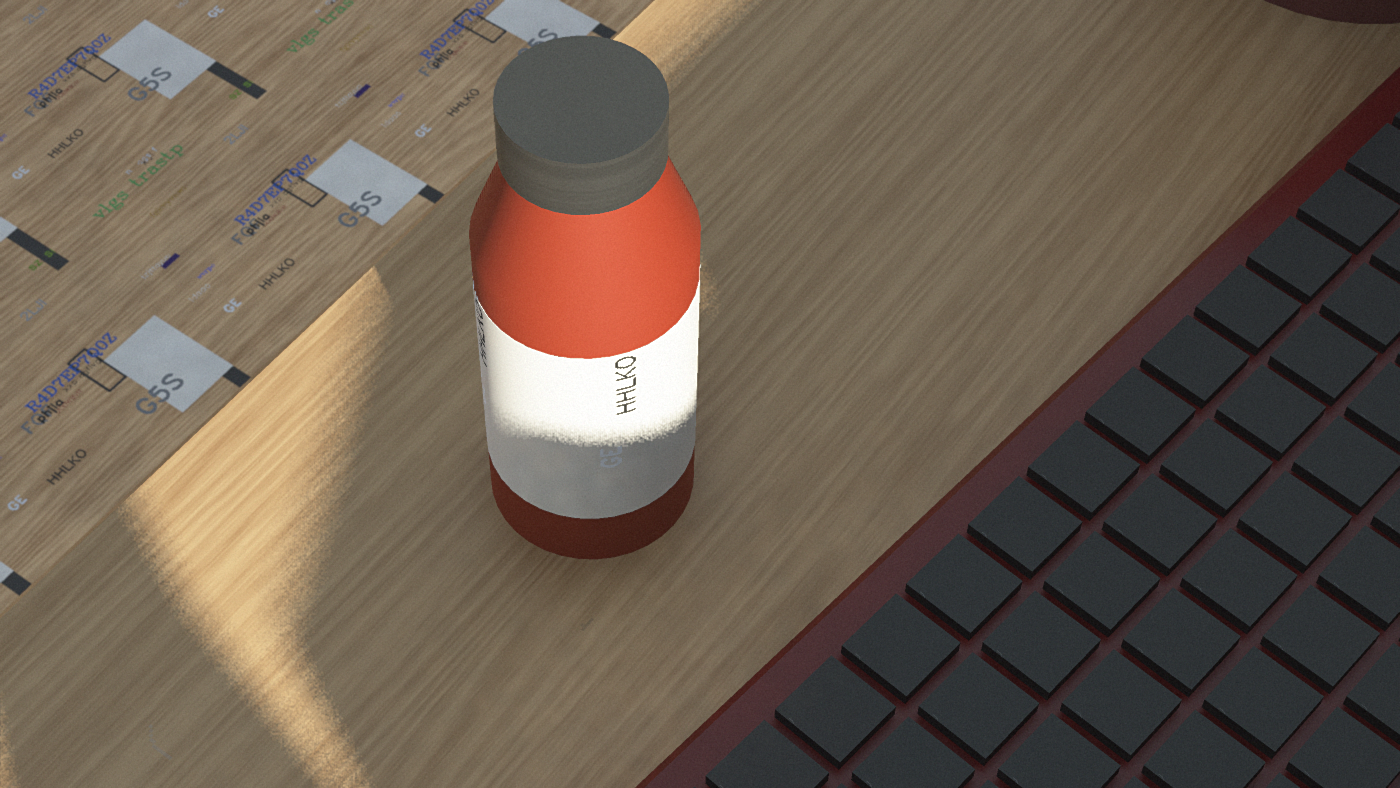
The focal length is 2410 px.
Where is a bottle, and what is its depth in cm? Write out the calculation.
Position in the image: (587, 301)
Endpoints: (474, 297), (698, 297)
Apparent span = 698 - 474 = 224 px
Actual span ≈ 4.1 cm
Distance = focal length · actual span / apparent span = 2410 · 4.1 / 224 = 44.1 cm
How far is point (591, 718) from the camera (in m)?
0.466
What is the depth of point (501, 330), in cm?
43.7
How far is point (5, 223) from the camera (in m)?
1.554
